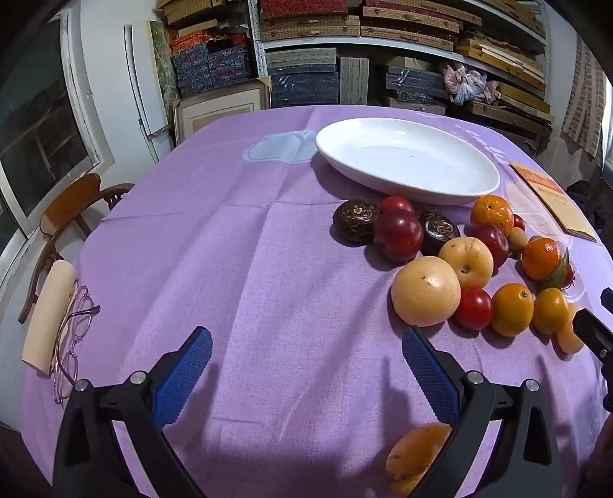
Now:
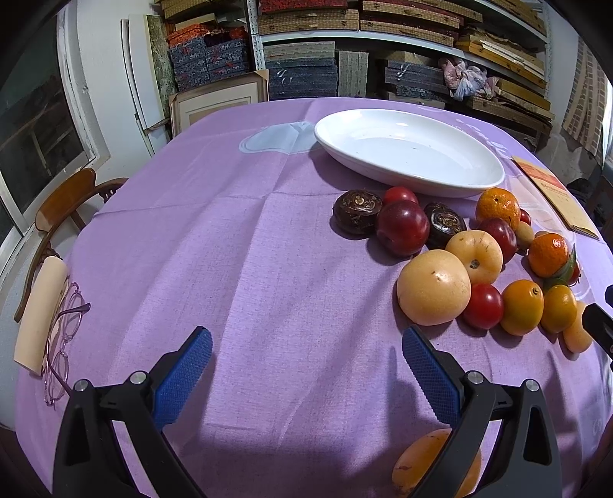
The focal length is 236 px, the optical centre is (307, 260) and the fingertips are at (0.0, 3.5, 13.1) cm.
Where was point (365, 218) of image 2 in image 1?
[362, 226]
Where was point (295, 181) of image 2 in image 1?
[296, 190]
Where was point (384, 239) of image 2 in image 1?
[380, 246]
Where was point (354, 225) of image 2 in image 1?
[352, 233]
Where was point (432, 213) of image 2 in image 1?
[426, 221]
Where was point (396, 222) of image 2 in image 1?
[391, 230]
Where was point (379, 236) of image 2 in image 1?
[376, 243]
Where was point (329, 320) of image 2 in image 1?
[328, 322]
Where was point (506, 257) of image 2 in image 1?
[497, 262]
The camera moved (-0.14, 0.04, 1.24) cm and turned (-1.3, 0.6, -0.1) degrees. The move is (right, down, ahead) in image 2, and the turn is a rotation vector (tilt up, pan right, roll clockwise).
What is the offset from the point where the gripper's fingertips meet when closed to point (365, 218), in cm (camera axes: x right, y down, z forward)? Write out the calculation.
In image 1: (362, 226)
Lens distortion: small
Without the rotation = (362, 226) rotated by (1.3, -0.6, 0.1) degrees = (360, 221)
Disparity in x = 360 - 365 = -5 px, too small to triangulate
Estimated depth: about 17.4 cm
Right of the camera: about 4.4 cm
Down from the camera: about -3.2 cm
From the fingertips = (right, down, depth) - fingertips = (4.4, -3.2, 17.4) - (0.0, 3.5, 13.1) = (4.4, -6.7, 4.3) cm
Is that point where the fingertips would close? no
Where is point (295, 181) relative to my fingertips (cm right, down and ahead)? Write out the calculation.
In image 1: (296, 190)
Lens distortion: small
Without the rotation = (296, 190) rotated by (1.3, -0.6, 0.1) degrees = (294, 184)
Disparity in y = 184 - 181 = 3 px, too small to triangulate
Estimated depth: about 24.9 cm
Right of the camera: about -1.3 cm
Down from the camera: about -8.7 cm
From the fingertips = (right, down, depth) - fingertips = (-1.3, -8.7, 24.9) - (0.0, 3.5, 13.1) = (-1.3, -12.2, 11.8) cm
Is that point where the fingertips would close? no
